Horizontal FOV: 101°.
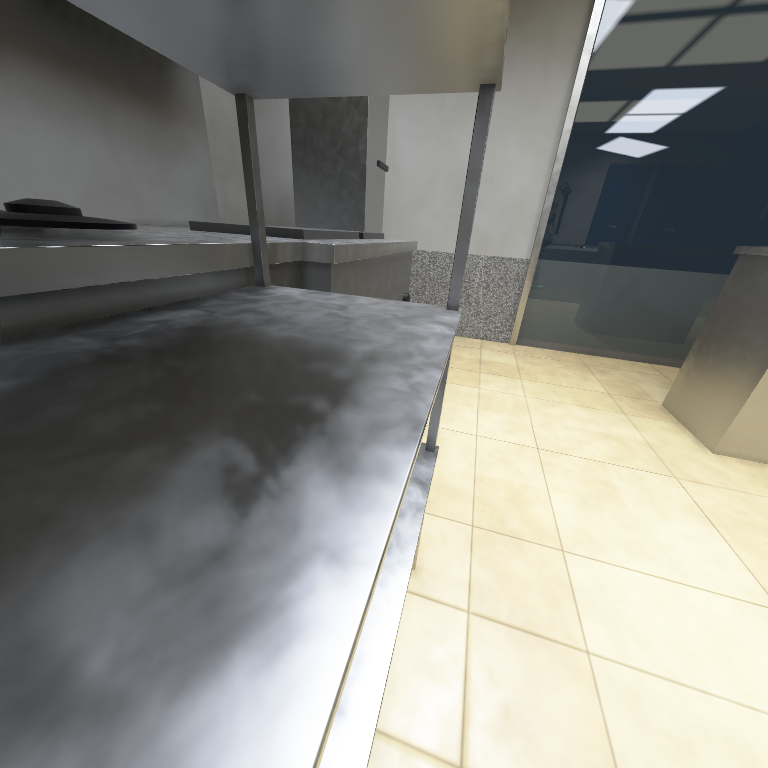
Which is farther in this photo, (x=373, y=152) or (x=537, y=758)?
(x=373, y=152)

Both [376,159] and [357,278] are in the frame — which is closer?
[357,278]

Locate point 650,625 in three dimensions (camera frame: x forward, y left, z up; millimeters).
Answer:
(874, -744, -674)

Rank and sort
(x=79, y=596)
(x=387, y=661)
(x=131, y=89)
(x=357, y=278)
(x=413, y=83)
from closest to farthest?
(x=79, y=596) < (x=387, y=661) < (x=413, y=83) < (x=357, y=278) < (x=131, y=89)

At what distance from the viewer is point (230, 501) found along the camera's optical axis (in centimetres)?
16.5

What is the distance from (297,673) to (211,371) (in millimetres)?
267

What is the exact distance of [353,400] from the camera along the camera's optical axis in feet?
0.885

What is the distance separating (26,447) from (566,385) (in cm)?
264.4

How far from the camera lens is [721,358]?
5.575 feet

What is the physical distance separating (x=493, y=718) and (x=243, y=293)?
1.059 metres

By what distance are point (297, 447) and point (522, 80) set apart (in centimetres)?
335.4

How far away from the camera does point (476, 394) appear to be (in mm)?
2092

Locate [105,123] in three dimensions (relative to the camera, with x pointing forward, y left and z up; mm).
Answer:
(1772, 1578, 1476)

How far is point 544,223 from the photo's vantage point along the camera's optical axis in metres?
2.642

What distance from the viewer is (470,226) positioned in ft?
1.818

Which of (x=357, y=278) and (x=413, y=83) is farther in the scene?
(x=357, y=278)

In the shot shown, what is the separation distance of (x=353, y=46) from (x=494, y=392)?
1.971 metres

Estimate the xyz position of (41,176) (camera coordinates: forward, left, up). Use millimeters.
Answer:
(1562, 1710, 1036)

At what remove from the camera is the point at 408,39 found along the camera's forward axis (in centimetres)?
37.8

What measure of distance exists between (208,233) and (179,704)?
1.144 m

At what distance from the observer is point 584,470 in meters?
1.457

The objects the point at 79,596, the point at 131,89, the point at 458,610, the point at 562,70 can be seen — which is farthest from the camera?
the point at 562,70

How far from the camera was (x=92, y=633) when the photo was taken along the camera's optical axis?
0.109m
